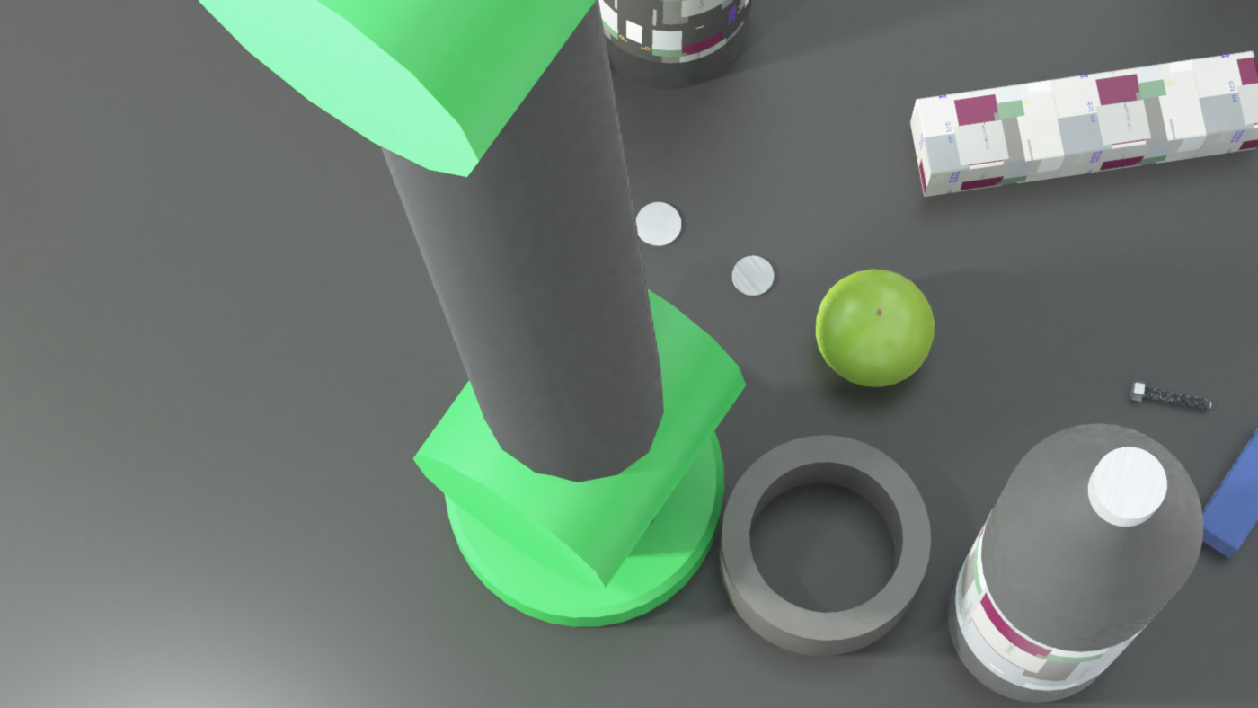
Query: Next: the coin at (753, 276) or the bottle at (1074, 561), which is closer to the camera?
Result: the bottle
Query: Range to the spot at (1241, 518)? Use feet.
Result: 5.1 feet
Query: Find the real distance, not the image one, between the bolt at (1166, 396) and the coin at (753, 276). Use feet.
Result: 0.7 feet
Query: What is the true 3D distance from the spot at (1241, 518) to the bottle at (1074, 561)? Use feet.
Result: 0.9 feet
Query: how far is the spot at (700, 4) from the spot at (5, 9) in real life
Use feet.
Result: 1.3 feet
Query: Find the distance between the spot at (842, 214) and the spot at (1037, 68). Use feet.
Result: 0.4 feet
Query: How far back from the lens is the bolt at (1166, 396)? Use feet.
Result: 5.2 feet
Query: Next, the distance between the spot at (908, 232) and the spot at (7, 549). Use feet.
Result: 1.6 feet
